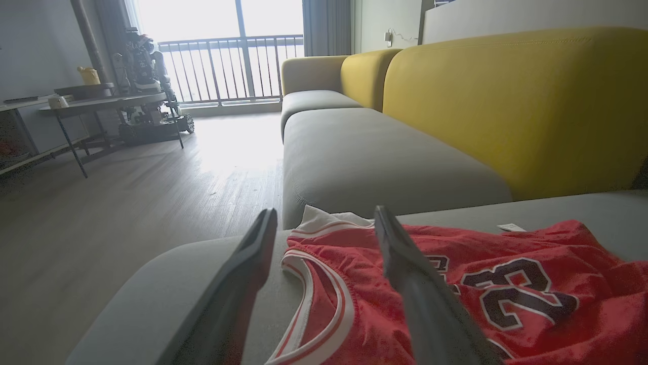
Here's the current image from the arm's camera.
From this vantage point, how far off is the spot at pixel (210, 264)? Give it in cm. Around 34.3 cm.
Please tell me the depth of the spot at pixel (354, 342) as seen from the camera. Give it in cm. I'd say 21.2 cm.
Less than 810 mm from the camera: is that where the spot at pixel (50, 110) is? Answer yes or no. No.
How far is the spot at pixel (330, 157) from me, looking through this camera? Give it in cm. 71.4 cm from the camera.
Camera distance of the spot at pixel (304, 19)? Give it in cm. It's roughly 316.0 cm from the lens.
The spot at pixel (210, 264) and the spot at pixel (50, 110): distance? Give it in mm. ~1997 mm
